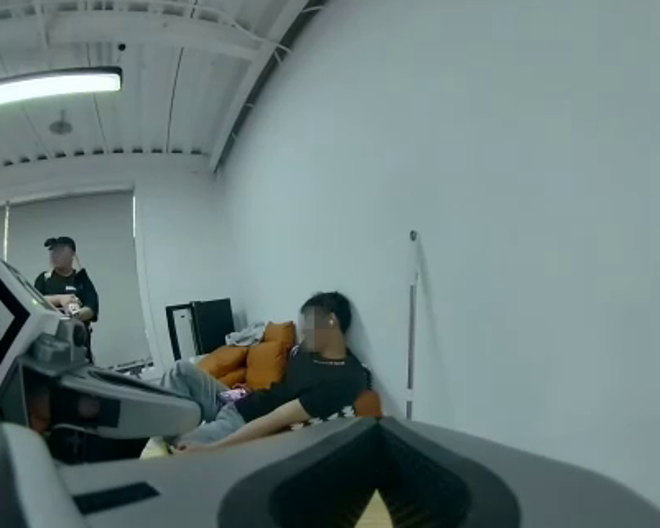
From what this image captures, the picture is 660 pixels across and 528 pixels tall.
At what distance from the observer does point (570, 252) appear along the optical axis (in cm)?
38.9

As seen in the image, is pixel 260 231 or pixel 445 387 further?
pixel 260 231

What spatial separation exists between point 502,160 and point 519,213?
0.144m

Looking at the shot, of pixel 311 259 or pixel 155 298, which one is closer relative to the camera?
pixel 311 259

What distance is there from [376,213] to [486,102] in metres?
0.509

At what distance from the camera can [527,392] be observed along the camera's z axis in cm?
45.5

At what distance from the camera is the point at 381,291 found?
90.7 cm

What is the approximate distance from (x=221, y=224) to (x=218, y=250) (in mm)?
342

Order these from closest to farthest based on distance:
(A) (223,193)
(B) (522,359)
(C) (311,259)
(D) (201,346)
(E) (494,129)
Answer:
(B) (522,359), (E) (494,129), (C) (311,259), (D) (201,346), (A) (223,193)

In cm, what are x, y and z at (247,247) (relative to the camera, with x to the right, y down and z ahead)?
(-75.1, -15.6, 230.3)

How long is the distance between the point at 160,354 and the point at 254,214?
1820mm

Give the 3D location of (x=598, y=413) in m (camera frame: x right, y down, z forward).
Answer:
(0.604, 0.335, 0.297)

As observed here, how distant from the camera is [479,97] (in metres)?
0.546

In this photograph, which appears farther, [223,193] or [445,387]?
[223,193]

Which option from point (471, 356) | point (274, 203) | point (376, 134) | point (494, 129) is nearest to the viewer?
point (494, 129)

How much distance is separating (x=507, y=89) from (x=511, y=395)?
82.5cm

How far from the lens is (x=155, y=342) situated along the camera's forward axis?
2416 millimetres

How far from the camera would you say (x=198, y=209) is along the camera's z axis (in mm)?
3041

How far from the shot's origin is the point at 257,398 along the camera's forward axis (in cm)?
96.2

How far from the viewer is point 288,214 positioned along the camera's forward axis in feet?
4.996

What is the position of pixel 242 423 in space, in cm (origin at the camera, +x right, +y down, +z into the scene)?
(-38.9, 64.2, 90.9)

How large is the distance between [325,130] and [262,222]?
3.098 ft

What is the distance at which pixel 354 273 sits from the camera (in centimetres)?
103.1
